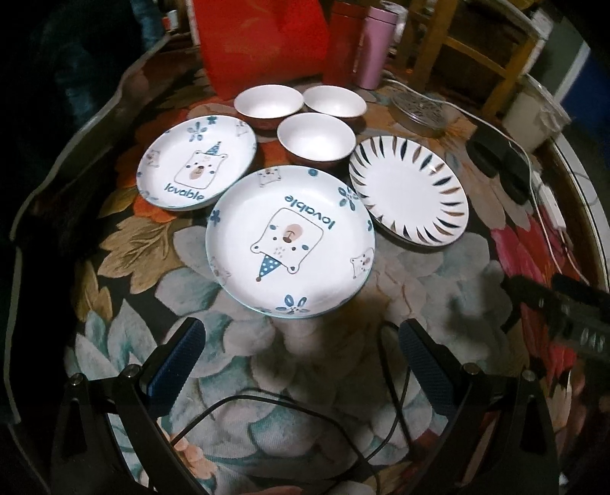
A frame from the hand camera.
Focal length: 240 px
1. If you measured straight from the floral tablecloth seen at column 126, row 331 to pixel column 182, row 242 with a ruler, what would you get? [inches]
approx. 5.5 in
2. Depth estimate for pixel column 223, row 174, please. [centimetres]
approx. 30.4 cm
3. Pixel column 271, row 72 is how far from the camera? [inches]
approx. 14.5 in
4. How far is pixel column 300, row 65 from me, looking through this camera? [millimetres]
approx. 371 mm
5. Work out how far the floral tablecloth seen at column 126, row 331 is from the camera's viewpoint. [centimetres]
approx. 22.1 cm
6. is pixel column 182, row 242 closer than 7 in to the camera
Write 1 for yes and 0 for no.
0
